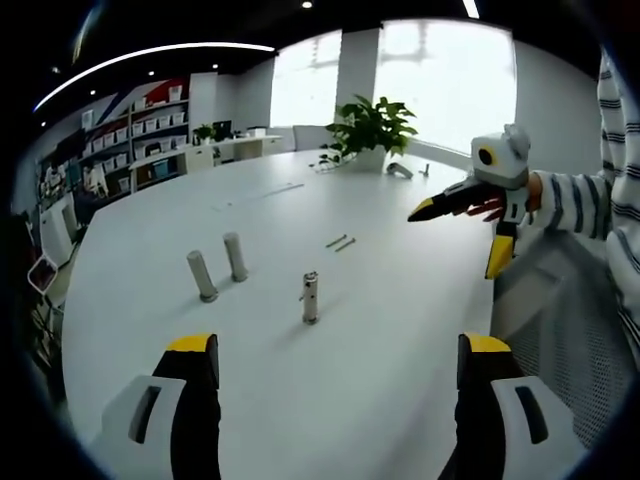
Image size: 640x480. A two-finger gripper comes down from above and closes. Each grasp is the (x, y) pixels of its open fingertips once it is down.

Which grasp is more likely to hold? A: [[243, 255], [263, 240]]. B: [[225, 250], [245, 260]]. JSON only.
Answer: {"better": "B", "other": "finger_hits_object"}

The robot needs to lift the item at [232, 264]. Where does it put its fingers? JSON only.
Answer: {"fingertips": [[219, 259], [249, 252]]}

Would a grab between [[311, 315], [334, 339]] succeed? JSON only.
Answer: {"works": false, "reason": "misses"}

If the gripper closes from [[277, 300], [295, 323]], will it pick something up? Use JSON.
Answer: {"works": false, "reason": "misses"}

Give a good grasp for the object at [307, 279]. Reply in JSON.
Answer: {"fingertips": [[301, 289], [320, 309]]}

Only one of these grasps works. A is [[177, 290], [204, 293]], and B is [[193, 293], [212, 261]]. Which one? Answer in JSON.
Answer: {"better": "B", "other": "misses"}

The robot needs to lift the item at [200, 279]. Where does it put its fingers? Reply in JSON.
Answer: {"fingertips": [[189, 274], [214, 278]]}

